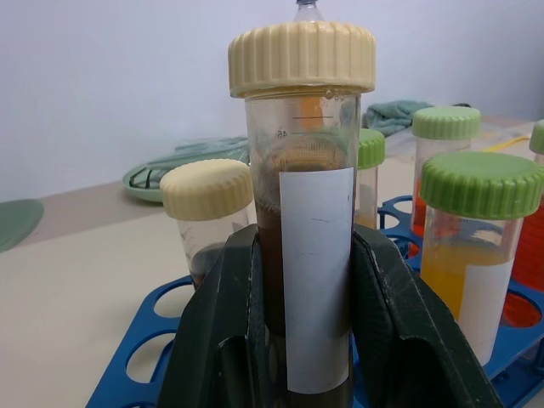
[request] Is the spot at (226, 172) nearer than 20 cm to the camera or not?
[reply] Yes
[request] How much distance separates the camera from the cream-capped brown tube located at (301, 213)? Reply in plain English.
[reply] I'd say 7.2 cm.
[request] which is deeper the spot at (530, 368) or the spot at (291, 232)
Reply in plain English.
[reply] The farther one is the spot at (530, 368).
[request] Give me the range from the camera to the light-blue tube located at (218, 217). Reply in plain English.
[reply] This image doesn't seem to have a light-blue tube in it.
